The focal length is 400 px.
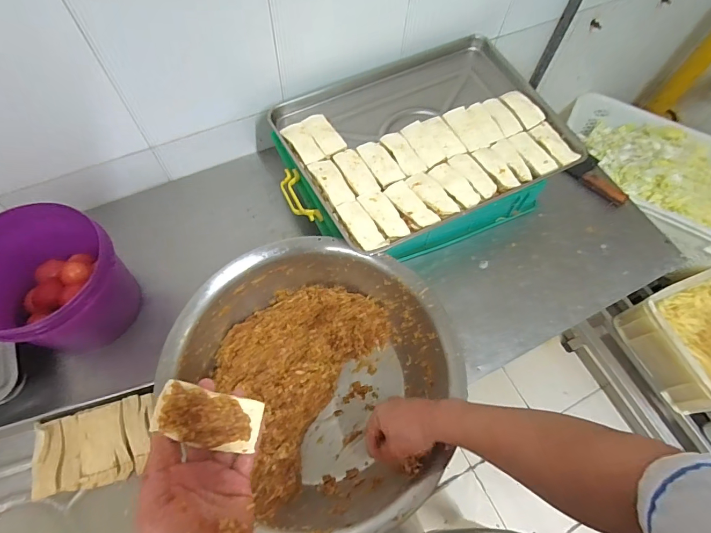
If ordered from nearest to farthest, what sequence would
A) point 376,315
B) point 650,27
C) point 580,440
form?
point 580,440 < point 376,315 < point 650,27

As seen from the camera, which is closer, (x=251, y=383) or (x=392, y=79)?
(x=251, y=383)

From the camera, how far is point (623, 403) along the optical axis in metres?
1.460

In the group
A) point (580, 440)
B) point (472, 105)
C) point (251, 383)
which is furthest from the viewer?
point (472, 105)

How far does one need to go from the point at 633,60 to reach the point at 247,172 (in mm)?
1471

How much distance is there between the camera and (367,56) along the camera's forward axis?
99.1 cm

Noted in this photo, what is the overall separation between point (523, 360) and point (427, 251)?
3.288 ft

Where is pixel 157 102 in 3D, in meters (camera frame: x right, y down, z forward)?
(-0.399, -0.329, 0.809)

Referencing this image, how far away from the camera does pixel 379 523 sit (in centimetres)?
53.3

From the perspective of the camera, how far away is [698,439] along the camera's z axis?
1.280m

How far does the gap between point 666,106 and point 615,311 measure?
0.922 meters

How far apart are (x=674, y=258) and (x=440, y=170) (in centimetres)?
58.6

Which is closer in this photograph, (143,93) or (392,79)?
(143,93)

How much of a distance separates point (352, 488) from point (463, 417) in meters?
0.278

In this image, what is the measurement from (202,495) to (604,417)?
159.1 cm

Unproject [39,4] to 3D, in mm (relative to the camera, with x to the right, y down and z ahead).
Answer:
(-507, -421, 645)

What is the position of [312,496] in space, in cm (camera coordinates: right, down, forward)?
(-6.9, 36.5, 63.7)

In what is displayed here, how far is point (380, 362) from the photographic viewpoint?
0.778 meters

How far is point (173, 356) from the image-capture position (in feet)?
2.067

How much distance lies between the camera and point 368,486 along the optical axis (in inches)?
25.57

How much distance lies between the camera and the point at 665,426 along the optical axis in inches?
51.77

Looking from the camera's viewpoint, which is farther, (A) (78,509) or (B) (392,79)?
(B) (392,79)

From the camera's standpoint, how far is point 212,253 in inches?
34.86
